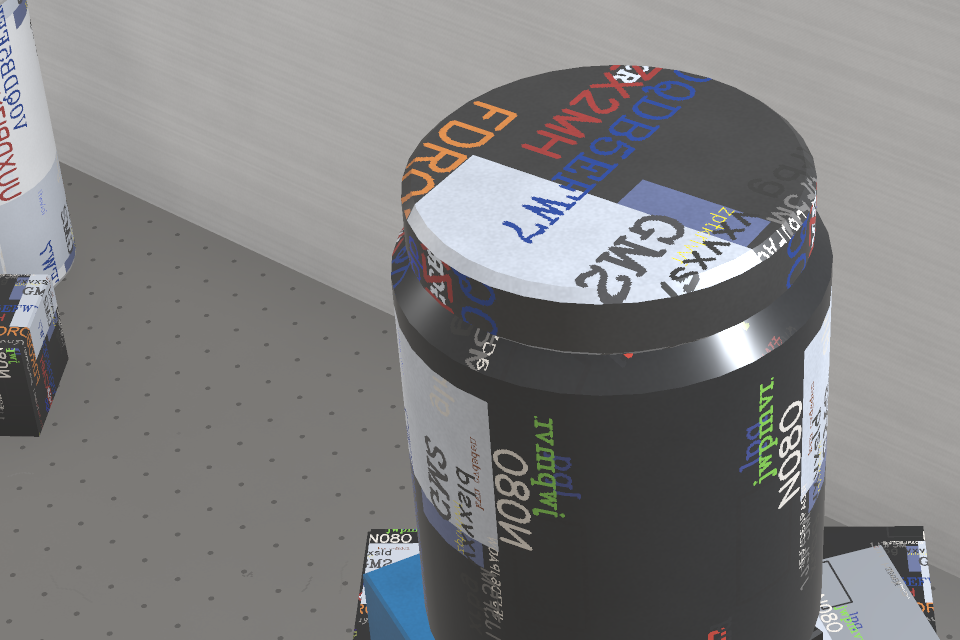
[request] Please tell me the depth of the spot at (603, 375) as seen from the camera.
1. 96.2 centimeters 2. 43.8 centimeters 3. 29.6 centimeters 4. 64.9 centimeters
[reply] 2. 43.8 centimeters
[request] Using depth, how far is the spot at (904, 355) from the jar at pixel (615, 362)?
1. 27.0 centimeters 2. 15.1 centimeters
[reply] 1. 27.0 centimeters
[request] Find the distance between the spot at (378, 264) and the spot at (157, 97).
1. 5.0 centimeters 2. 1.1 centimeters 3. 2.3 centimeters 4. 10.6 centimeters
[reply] 4. 10.6 centimeters
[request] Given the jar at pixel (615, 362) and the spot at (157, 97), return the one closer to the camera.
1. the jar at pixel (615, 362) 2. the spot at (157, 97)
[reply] 1. the jar at pixel (615, 362)
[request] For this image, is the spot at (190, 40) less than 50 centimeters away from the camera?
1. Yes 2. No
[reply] 2. No
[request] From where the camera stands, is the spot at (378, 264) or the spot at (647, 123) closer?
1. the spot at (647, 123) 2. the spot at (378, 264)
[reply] 1. the spot at (647, 123)
